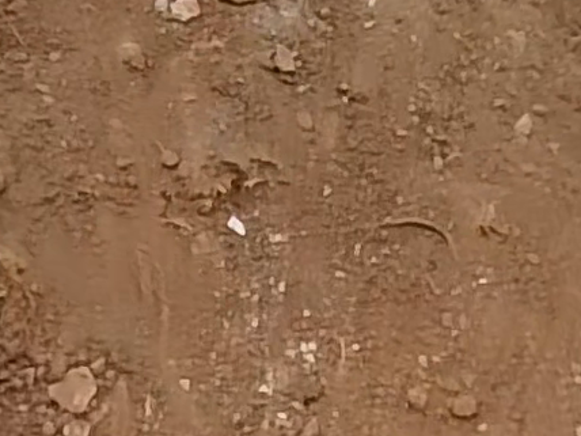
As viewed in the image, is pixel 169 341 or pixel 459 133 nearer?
pixel 169 341

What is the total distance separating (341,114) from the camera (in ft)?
2.619

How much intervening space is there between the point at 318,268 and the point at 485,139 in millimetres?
226

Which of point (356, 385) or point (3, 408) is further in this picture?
point (356, 385)

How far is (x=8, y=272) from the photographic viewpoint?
0.634m

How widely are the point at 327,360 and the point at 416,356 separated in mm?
82

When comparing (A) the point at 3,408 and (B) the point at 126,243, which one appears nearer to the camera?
(A) the point at 3,408

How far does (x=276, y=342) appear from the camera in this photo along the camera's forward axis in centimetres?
73.2

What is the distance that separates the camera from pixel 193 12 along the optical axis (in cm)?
76.2

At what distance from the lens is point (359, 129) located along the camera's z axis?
799mm

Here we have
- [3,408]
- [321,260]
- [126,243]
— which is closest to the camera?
[3,408]

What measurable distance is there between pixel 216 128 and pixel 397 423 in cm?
30.1

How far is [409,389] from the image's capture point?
74.2 cm

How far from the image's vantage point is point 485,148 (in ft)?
2.750

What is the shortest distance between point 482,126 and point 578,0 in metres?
0.366

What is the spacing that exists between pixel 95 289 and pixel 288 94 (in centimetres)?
25.8

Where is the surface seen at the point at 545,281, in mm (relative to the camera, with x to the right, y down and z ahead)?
(245, 60, 819)

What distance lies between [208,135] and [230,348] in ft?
0.621

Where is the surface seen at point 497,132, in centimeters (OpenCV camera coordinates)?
(21.1, -8.8, 84.9)

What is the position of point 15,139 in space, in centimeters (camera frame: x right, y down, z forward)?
(-22.9, -6.5, 67.3)

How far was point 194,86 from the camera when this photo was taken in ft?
2.445

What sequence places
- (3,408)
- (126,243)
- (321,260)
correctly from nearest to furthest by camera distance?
(3,408) < (126,243) < (321,260)

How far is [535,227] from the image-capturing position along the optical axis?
32.84 inches
